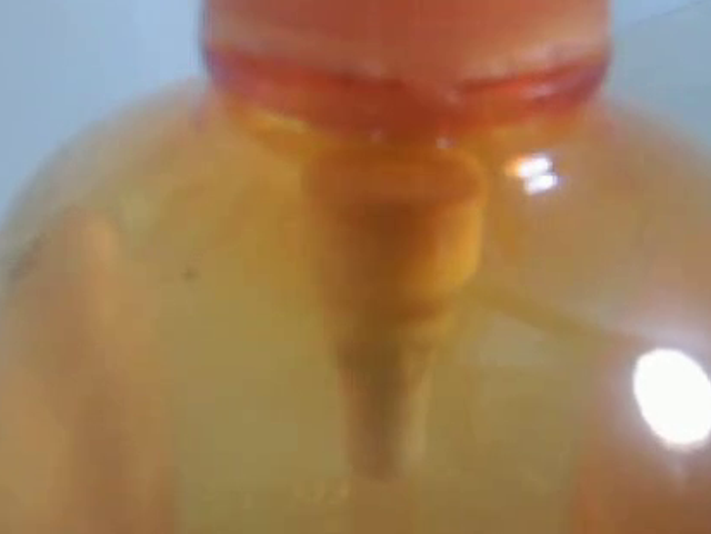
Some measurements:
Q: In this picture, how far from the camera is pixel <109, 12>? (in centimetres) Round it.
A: Approximately 45cm.
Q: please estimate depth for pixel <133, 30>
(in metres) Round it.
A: Approximately 0.46m.
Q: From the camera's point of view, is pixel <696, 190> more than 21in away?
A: No.
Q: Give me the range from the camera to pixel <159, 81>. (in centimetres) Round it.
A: Approximately 48cm.
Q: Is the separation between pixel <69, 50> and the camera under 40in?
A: Yes.
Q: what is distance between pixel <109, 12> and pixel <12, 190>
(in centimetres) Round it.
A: Approximately 14cm.
